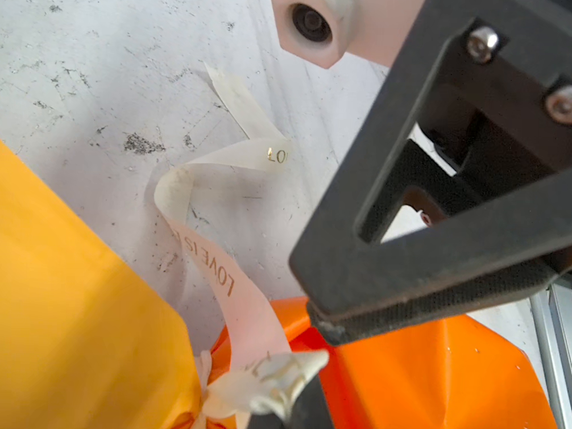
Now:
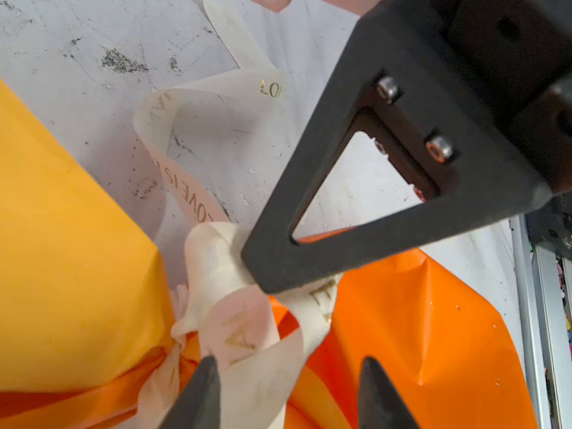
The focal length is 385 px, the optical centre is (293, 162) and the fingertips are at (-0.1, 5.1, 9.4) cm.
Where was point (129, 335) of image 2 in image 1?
[161, 402]
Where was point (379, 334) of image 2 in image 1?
[399, 384]
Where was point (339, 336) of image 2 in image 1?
[357, 389]
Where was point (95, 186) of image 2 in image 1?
[123, 263]
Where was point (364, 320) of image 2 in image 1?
[383, 371]
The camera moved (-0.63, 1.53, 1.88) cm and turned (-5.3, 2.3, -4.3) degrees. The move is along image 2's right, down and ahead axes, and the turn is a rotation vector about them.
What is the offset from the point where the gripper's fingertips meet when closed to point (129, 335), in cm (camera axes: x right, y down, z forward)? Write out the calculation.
In image 1: (161, 402)
Lens distortion: small, but non-square pixels can throw off triangulation
Estimated depth ≈ 12.7 cm
Right of the camera ≈ -5.4 cm
Down from the camera ≈ 5.3 cm
Offset = (right, down, depth) - fingertips = (-5.4, 5.3, 12.7) - (-0.1, 5.1, 9.4) = (-5.3, 0.2, 3.3) cm
Would closing now pinch that exact spot? no
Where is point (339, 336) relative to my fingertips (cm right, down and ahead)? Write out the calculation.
In image 1: (357, 389)
Lens distortion: small, but non-square pixels can throw off triangulation
Estimated depth ≈ 16.3 cm
Right of the camera ≈ 1.9 cm
Down from the camera ≈ 6.9 cm
Offset = (right, down, depth) - fingertips = (1.9, 6.9, 16.3) - (-0.1, 5.1, 9.4) = (2.0, 1.8, 6.9) cm
Would closing now pinch that exact spot? no
